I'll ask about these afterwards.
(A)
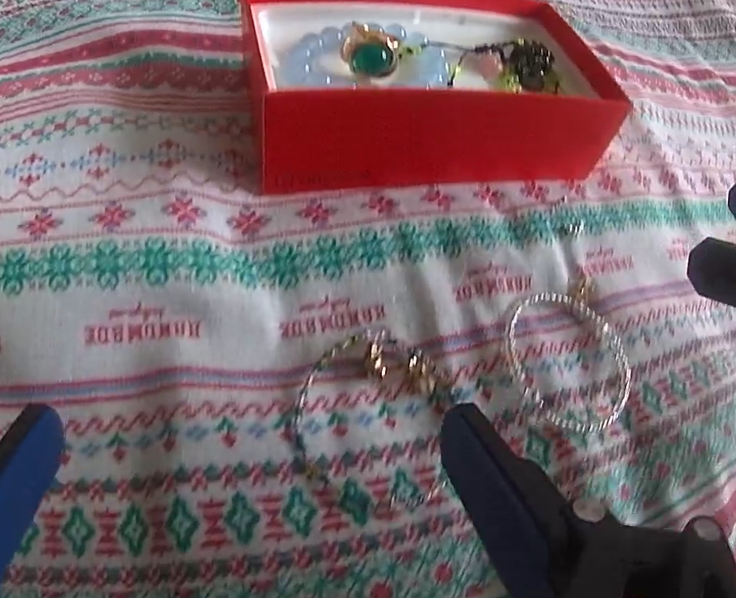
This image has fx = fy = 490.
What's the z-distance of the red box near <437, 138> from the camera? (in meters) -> 0.193 meters
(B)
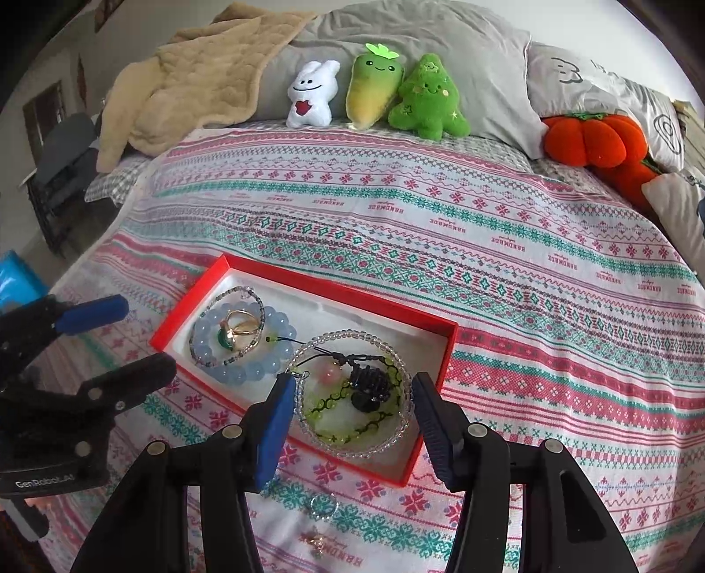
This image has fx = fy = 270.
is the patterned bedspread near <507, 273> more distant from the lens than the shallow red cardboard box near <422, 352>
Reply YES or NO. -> YES
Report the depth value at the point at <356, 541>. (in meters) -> 0.115 meters
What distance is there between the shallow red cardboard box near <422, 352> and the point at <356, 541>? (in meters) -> 0.120 meters
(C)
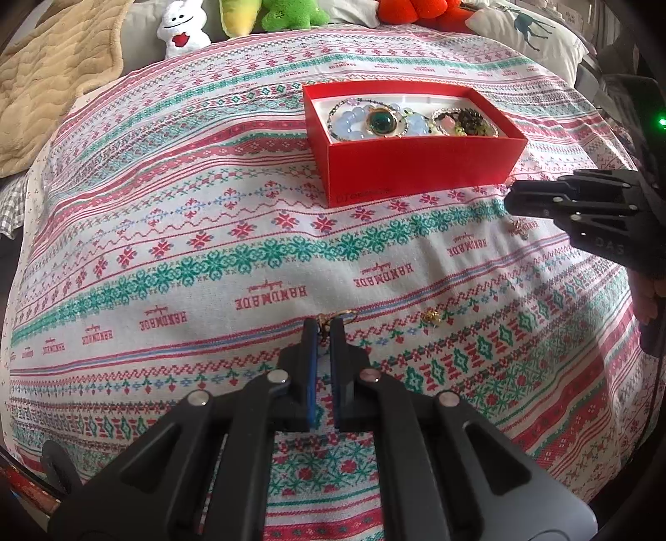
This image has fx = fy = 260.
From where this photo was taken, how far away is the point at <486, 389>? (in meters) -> 0.110 meters
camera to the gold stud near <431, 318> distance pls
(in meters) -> 0.138 meters
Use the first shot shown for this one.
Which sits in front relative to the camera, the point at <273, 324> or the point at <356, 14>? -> the point at <273, 324>
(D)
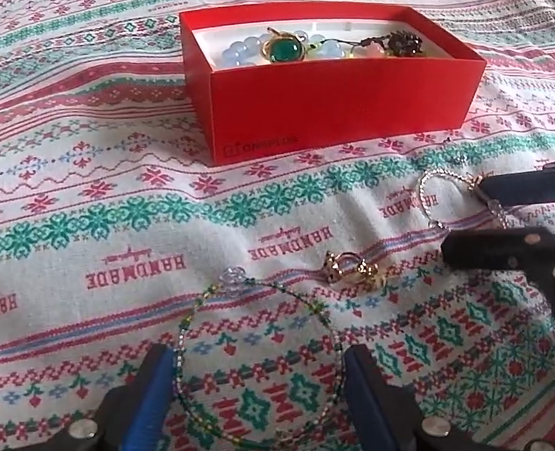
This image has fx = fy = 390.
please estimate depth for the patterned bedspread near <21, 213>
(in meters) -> 0.146 meters
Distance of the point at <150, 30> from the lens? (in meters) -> 0.278 meters
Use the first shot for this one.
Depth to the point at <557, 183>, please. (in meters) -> 0.242 meters
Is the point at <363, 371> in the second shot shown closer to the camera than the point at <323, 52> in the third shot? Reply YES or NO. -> YES
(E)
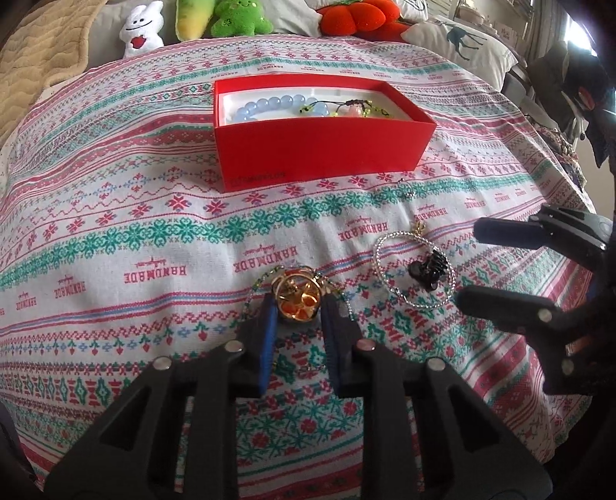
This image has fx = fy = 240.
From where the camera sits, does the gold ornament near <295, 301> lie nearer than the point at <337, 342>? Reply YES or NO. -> NO
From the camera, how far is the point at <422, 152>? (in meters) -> 0.183 meters
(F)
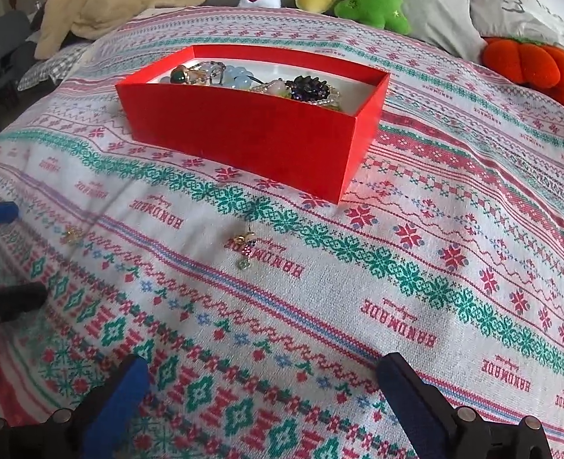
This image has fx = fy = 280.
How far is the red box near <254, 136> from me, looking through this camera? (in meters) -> 0.148 meters
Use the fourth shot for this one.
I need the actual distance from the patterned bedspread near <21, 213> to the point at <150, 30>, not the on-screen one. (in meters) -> 0.204 meters
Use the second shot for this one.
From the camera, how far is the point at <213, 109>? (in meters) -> 0.545 meters
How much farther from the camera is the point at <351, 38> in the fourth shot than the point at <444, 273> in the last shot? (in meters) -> 0.112 meters
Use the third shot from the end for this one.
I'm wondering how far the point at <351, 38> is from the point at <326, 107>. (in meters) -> 0.080 meters
